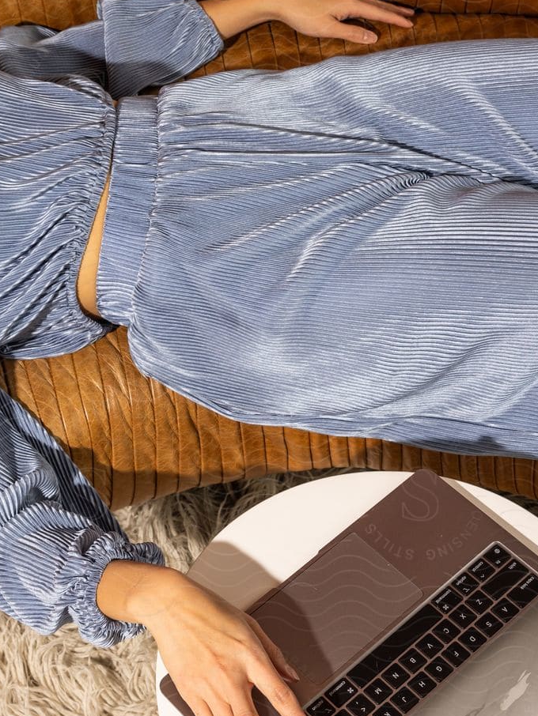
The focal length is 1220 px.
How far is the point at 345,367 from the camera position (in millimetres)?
1281

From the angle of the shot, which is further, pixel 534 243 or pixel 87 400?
pixel 87 400

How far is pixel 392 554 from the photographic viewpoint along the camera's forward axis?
48.2 inches

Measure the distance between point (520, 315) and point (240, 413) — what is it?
34cm

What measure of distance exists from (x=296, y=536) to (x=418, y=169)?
440 mm

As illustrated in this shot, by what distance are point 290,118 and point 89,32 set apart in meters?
0.34

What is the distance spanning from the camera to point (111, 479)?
1.48 meters

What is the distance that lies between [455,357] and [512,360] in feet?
0.18

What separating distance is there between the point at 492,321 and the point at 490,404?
11cm

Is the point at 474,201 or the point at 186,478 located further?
the point at 186,478

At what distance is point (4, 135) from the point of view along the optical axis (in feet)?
4.46

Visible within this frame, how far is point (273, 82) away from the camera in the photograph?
4.65ft

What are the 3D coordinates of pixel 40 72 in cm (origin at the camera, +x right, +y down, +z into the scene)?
(-29, -36, 153)

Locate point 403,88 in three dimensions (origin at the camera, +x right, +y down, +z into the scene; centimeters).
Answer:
(15, -30, 137)

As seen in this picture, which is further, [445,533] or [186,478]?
[186,478]

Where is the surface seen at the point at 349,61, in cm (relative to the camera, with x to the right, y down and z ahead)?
(9, -33, 139)

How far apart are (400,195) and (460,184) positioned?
7 cm

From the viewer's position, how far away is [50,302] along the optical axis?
1.40 meters

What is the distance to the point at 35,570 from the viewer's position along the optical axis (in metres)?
1.18

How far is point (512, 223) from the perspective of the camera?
1232mm

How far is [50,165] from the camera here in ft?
4.47
